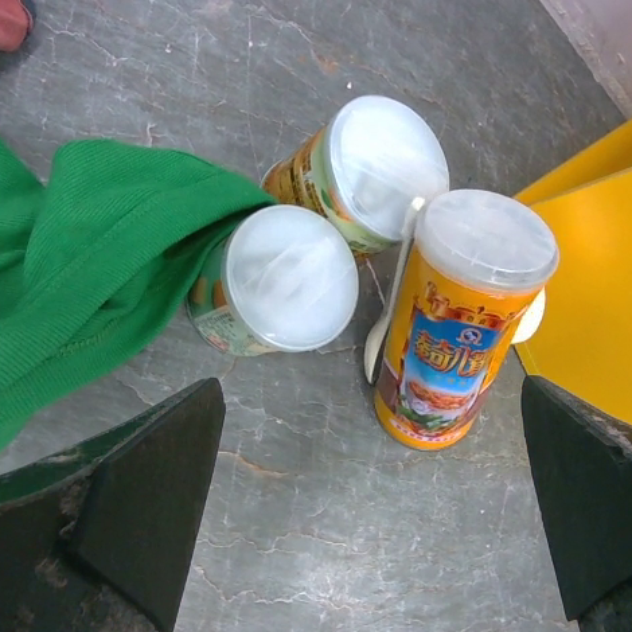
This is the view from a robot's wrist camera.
(1) From which side should air be blown at the green cloth at (66, 272) to move it away from the photo's middle, left or right?
Solution: Right
(2) Suppose the photo fades out column by column, beginning on the left. Is the green cloth at (66, 272) gone before the middle of the picture?
Solution: Yes
